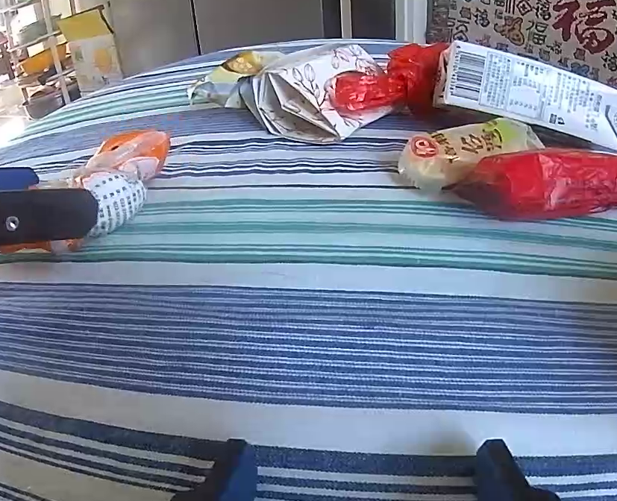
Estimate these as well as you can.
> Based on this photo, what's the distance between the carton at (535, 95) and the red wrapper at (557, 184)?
0.069 metres.
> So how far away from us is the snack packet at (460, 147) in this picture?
0.209 metres.
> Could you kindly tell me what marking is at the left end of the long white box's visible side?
There is a barcode printed there.
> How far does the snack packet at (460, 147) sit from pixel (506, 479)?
0.162 metres.
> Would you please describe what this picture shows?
Several wrapped packets and a white box lie on a striped cloth, with dark gripper tips at the bottom edge and part of a room behind.
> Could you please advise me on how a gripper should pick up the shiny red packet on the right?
Grip it gently around the middle and lift slowly, as the wrapper looks slippery and its contents could be crushed.
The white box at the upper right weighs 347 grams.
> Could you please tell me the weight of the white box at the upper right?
347 grams
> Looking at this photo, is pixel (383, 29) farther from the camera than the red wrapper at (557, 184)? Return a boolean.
True
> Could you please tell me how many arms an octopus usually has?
Eight arms
